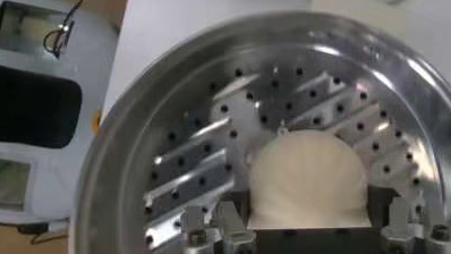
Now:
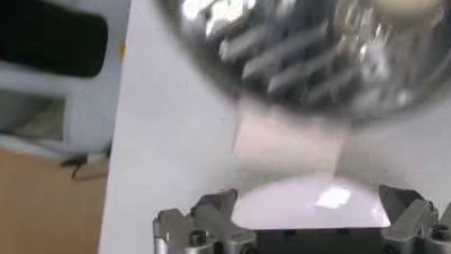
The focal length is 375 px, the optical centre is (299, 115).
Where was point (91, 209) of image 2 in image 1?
out of view
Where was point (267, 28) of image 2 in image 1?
out of view
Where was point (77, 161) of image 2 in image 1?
[37, 231]
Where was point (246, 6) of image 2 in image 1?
hidden
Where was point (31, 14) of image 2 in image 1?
out of view
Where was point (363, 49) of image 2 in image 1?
out of view
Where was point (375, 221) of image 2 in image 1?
out of view
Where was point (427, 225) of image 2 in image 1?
on the gripper
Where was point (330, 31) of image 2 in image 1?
out of view
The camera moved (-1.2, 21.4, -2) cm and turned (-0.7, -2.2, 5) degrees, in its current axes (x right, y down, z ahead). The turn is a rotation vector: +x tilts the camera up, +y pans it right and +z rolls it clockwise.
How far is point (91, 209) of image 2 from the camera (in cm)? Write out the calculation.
Same point in image 1: out of view, so can't triangulate
Estimated depth ≈ 118.4 cm
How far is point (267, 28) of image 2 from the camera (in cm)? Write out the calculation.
Same point in image 1: out of view, so can't triangulate
Estimated depth ≈ 33.8 cm
